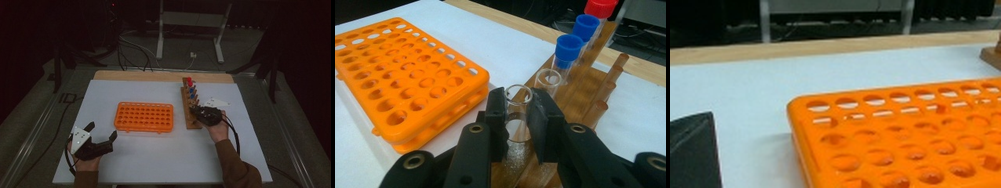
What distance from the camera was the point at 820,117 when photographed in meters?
0.257

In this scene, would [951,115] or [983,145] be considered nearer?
[983,145]

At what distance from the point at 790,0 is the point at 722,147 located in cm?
154.9

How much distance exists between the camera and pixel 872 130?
24.4 cm

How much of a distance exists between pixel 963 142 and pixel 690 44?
1855mm

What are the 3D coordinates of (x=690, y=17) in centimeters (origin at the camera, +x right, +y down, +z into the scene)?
(-67.5, -35.7, 175.8)

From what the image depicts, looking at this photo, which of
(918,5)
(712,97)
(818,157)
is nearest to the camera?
(818,157)

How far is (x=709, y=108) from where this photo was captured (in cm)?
34.4

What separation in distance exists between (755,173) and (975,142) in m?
0.161

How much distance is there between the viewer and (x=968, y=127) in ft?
0.831

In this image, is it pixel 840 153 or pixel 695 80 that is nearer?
pixel 840 153

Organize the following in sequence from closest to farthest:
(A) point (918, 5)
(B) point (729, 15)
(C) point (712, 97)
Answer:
(C) point (712, 97)
(B) point (729, 15)
(A) point (918, 5)

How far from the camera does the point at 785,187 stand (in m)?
0.258

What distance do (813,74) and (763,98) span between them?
7.5 centimetres

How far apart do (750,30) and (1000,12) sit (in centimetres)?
189.0

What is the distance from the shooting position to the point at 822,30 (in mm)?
2206

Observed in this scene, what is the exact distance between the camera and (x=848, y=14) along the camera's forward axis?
91.55 inches

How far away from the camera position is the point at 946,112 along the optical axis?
274 millimetres

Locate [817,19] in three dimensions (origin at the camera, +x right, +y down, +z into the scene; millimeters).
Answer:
(-109, -463, 2285)

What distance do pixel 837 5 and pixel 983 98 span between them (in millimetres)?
1620

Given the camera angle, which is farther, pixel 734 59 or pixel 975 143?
pixel 734 59

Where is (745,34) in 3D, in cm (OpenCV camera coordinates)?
(-50.7, -33.9, 211.3)

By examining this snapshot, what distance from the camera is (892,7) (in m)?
1.943
